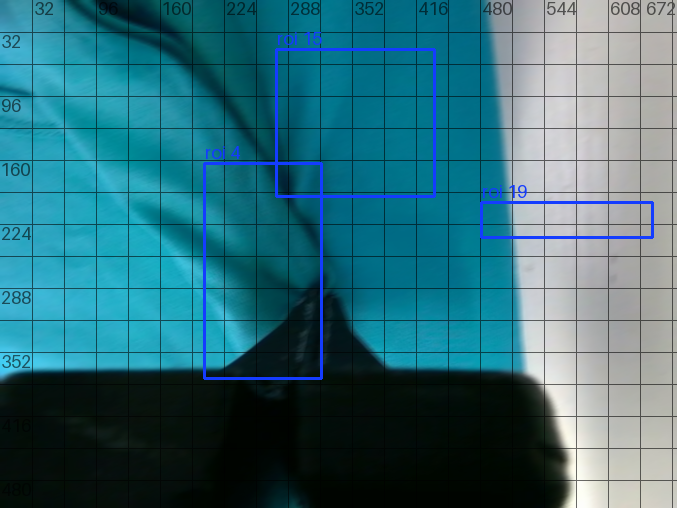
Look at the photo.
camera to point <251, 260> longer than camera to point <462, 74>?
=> Yes.
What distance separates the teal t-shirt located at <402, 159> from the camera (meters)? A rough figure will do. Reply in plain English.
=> Its depth is about 0.13 m.
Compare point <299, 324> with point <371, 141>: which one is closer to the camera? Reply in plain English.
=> Point <299, 324> is nearer the lens.
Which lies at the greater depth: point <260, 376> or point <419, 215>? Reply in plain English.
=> That would be point <419, 215>.
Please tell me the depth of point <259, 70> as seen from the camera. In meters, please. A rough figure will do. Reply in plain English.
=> Roughly 0.13 m.
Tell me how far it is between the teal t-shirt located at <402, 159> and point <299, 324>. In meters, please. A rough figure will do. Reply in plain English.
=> Just about 0.06 m.
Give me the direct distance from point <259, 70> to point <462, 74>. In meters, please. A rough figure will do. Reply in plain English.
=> Estimated: 0.06 m.
